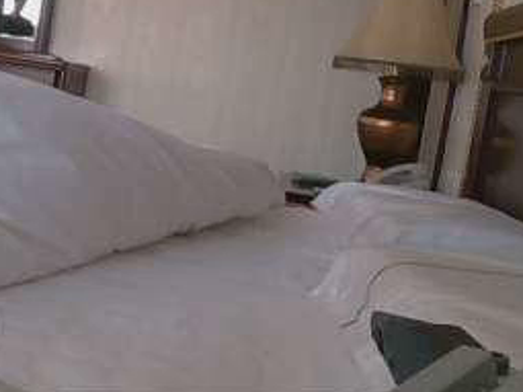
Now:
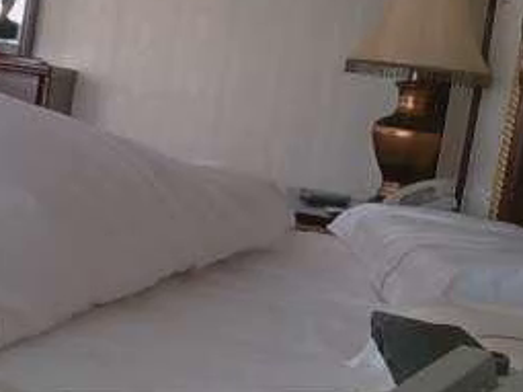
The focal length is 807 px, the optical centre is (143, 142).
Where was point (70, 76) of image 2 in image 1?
[83, 72]
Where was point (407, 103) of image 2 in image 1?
[388, 96]
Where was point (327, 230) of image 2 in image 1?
[310, 206]
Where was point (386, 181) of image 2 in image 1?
[369, 166]
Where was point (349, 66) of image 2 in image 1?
[337, 63]
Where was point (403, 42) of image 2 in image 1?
[384, 41]
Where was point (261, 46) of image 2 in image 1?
[260, 43]
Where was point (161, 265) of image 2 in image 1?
[167, 222]
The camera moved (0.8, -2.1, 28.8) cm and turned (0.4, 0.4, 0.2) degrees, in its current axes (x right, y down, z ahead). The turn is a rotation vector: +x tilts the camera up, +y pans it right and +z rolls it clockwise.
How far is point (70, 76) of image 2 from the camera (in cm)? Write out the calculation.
Same point in image 1: (83, 72)
Lens distortion: small
With the camera's turn undone = (83, 72) rotated by (-0.4, -0.4, -0.2) degrees = (77, 78)
Disparity in x = 77 − 70 = 7 px, too small to triangulate
Depth by eye ≈ 383.5 cm
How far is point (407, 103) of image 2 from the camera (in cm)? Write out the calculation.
Same point in image 1: (388, 96)
Lens distortion: small
With the camera's turn undone = (388, 96) rotated by (-0.4, -0.4, -0.2) degrees = (382, 101)
Disparity in x = 382 − 407 = -25 px
Pixels from centre = 382 − 143 = 239 px
Depth = (focal length × move right − pixels from centre × move ahead) / disparity = (807 × 0.8 − 239 × 28.8) / (-25) = (645.6 − 6883.2) / (-25) = -6237.6 / (-25) = 249.5 cm
